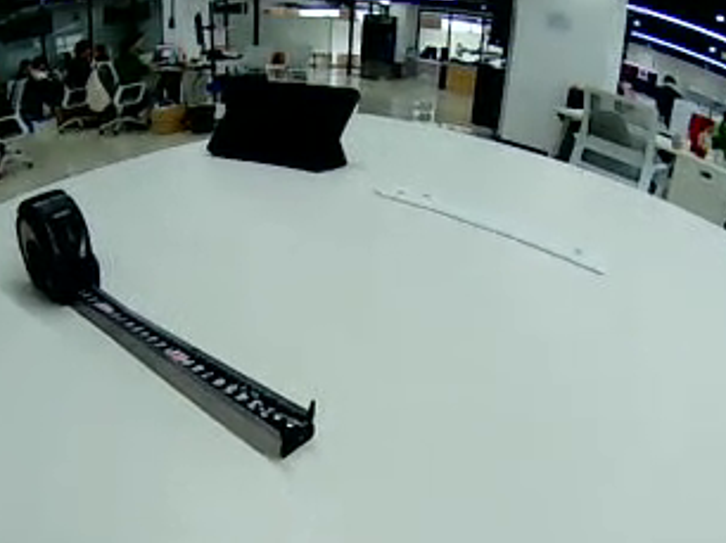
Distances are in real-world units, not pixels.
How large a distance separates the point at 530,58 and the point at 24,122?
4928mm

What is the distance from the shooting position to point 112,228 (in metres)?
0.513

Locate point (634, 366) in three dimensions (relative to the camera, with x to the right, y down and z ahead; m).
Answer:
(0.221, 0.062, 0.360)

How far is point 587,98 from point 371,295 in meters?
2.861

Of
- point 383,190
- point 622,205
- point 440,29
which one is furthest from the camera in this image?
point 440,29

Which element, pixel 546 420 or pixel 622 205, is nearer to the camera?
pixel 546 420

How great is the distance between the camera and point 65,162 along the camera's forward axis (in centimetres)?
371.7

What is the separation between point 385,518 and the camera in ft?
0.698

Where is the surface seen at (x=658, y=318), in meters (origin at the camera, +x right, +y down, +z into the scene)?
(0.298, 0.029, 0.445)

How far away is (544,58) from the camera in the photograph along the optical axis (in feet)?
15.441

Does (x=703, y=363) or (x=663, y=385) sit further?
(x=703, y=363)

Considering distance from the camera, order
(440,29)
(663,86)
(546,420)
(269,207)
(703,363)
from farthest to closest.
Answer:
(440,29)
(663,86)
(269,207)
(703,363)
(546,420)

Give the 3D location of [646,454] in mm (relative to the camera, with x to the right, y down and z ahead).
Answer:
(185, 102, 270)

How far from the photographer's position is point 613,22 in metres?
4.227

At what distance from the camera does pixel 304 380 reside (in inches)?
11.78

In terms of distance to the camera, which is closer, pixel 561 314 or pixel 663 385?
pixel 663 385

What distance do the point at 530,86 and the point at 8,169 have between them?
5058 mm

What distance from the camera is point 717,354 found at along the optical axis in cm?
40.5

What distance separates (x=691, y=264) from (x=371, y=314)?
0.545 meters

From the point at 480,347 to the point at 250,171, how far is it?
0.492m

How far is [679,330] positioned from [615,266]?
0.131 meters

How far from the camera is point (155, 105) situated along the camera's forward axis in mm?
4691

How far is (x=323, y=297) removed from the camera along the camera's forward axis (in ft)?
1.292
